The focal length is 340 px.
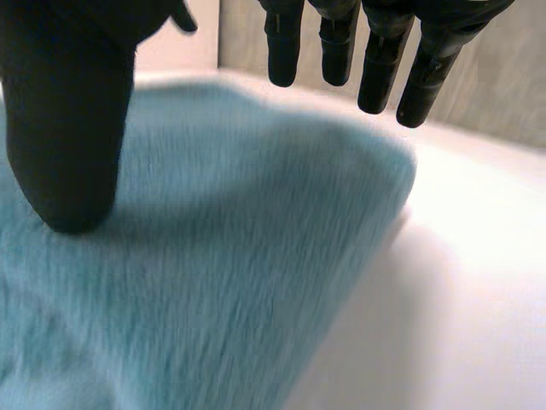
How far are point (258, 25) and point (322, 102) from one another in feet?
0.894

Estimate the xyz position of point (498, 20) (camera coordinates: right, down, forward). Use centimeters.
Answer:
(32.4, -25.7, 47.2)

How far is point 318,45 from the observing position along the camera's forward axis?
2.201 feet

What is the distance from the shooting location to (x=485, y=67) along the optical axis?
1.635 ft

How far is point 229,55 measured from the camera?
0.842 meters

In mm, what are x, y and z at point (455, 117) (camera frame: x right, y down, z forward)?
(303, -138, 544)

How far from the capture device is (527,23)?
45.2 cm

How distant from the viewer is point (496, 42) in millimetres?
480

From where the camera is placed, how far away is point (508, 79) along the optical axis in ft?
1.588

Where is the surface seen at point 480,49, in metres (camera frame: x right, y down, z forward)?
(0.313, -0.227, 0.495)

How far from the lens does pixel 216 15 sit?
2.627 ft

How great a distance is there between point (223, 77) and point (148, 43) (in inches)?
6.69

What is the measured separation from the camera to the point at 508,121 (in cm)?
49.8

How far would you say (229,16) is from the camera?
2.648 feet

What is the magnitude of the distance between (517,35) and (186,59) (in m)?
0.637
